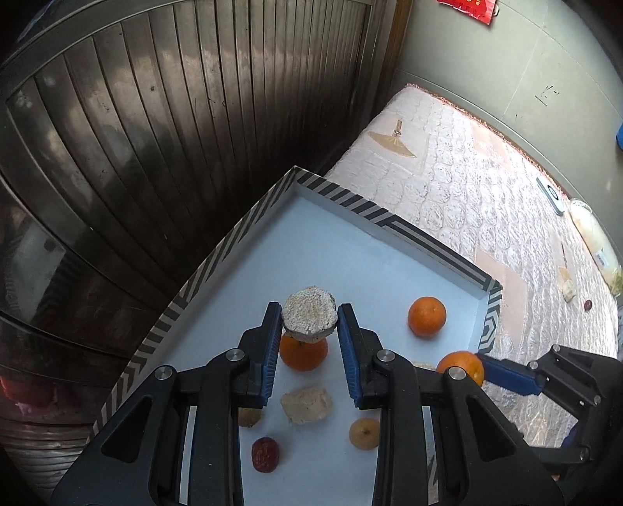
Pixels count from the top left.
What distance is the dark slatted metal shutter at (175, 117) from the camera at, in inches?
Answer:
6.2 in.
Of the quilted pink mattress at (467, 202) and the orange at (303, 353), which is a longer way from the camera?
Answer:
The quilted pink mattress.
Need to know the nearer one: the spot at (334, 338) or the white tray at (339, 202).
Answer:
The spot at (334, 338).
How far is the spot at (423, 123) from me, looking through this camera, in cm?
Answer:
34.6 cm.
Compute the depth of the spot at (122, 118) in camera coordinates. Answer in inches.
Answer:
4.4 in.
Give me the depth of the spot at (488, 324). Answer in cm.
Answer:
15.9 cm.
